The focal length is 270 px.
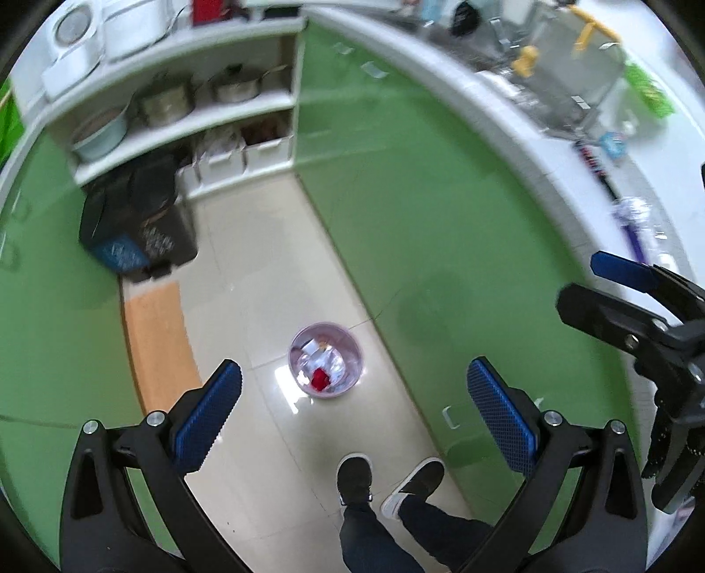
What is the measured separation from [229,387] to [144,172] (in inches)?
39.54

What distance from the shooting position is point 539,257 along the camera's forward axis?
28.8cm

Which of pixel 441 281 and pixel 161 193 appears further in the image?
pixel 161 193

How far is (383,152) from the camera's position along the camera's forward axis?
524 mm

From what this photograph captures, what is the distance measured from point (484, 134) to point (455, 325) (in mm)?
373

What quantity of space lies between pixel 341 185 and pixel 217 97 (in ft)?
2.106

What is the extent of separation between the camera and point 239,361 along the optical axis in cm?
85.3

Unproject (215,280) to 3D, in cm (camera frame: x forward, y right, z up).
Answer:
(95.4, -53.0, 1.7)

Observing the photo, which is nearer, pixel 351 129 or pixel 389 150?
pixel 389 150

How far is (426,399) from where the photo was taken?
2.560ft

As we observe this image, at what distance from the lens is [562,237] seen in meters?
0.242

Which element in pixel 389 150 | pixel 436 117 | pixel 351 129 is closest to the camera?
pixel 436 117

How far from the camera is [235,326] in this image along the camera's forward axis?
90.0cm

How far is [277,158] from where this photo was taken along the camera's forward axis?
109.4 cm

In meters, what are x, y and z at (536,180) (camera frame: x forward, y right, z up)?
(0.244, 0.216, 0.123)

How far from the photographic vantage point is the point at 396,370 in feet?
3.070

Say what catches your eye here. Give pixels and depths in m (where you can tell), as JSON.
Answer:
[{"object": "dark crate", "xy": [136, 225], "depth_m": 0.635}, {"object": "small pale pink bin", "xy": [326, 366], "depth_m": 0.845}, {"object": "purple wrapper", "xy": [635, 220]}, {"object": "orange mat", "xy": [159, 344], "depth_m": 0.808}, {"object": "white counter", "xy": [506, 128], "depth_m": 0.249}, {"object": "dark striped wrapper", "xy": [592, 160]}]

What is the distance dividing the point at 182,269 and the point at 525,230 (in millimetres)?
1125
